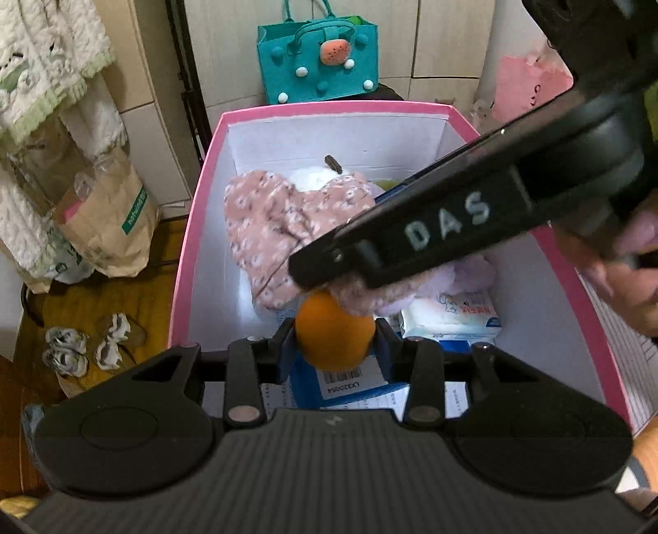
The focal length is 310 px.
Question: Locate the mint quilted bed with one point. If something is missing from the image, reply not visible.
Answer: not visible

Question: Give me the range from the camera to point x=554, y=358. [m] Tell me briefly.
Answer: Maybe 0.143 meters.

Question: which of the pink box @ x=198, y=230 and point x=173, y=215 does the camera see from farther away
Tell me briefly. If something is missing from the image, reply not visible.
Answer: Point x=173, y=215, I'd say.

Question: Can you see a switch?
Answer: No.

